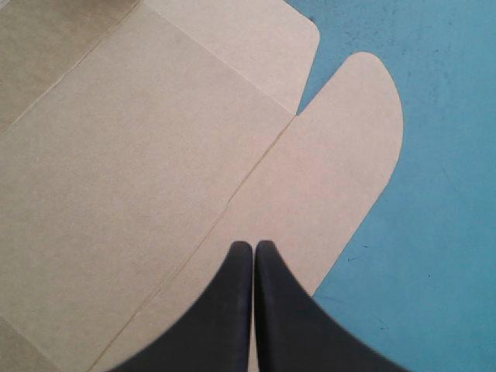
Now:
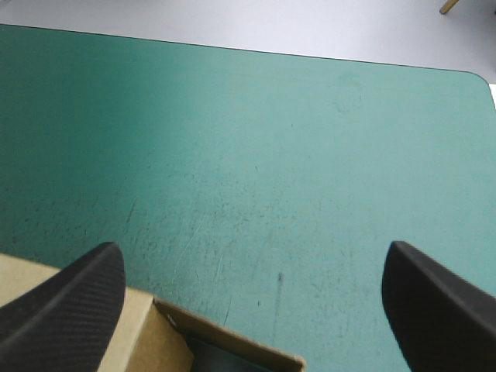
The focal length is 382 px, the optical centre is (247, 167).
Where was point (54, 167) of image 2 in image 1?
out of view
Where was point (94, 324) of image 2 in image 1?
on the gripper
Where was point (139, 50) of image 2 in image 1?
out of view
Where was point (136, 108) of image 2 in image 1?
out of view
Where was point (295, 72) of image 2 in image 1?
out of view
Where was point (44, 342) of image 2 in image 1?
on the gripper
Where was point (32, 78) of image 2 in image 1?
out of view
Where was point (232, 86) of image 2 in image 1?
out of view
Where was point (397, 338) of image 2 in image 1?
on the gripper
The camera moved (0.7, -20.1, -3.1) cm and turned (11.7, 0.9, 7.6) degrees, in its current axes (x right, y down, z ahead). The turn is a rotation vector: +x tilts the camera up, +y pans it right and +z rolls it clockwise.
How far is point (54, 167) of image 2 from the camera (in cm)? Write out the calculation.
In image 1: out of view, so can't triangulate
Depth: about 50.3 cm
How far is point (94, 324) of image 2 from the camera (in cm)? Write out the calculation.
In image 1: it moves with the camera, so can't triangulate
Depth: about 10.1 cm
